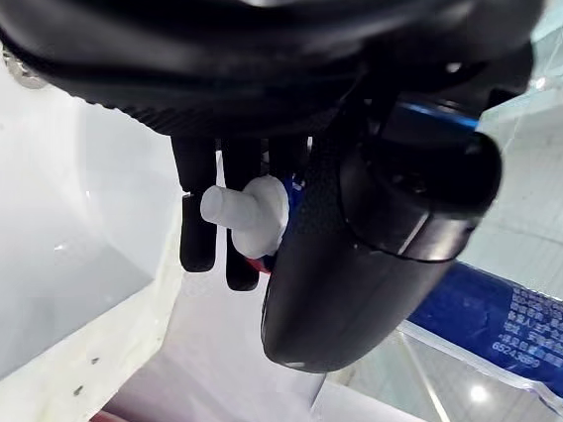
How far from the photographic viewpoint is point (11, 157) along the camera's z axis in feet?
1.02

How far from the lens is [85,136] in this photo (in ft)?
1.23

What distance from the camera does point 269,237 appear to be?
0.10 metres

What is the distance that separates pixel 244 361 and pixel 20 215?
0.42 metres

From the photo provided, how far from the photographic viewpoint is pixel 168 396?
0.59m

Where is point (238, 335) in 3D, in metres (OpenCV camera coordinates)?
(-0.080, 0.234, 0.548)

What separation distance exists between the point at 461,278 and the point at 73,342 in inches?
13.10

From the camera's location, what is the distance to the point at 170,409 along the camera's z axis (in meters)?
0.59

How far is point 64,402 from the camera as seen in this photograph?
0.30 meters

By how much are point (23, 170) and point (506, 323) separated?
420mm

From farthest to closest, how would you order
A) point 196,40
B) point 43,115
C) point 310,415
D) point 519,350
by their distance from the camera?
1. point 310,415
2. point 43,115
3. point 519,350
4. point 196,40

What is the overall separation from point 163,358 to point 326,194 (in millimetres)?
647

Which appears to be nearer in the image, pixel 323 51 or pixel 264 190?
pixel 323 51

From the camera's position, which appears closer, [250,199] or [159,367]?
[250,199]

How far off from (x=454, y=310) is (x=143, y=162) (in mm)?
392

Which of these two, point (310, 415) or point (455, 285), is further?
point (310, 415)

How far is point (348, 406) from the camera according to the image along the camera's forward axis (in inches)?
21.05

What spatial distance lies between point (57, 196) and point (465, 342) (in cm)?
41.8

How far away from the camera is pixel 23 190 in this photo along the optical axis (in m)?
0.32

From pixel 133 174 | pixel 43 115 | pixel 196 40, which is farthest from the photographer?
pixel 133 174

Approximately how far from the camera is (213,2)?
4.2cm

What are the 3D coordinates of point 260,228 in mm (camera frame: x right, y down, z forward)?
(-7, 6, 102)

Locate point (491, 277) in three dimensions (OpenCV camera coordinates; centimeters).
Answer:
(7.4, 2.4, 10.3)
